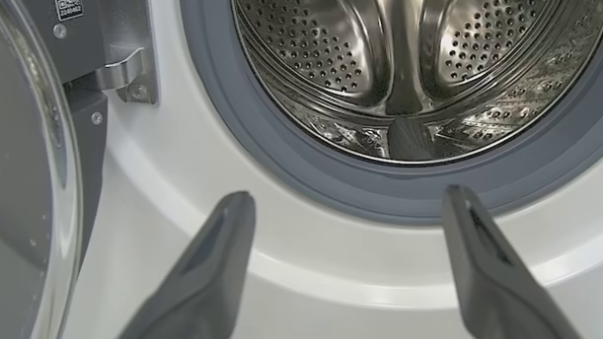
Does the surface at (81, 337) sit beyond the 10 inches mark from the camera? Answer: yes
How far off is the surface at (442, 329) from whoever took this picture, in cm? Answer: 44.0 centimetres
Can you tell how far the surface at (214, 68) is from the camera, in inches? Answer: 12.6 inches
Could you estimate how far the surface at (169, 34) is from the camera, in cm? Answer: 31.1 centimetres
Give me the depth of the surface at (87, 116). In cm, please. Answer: 28.2 centimetres
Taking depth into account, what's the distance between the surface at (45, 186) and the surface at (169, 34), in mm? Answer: 165 millimetres
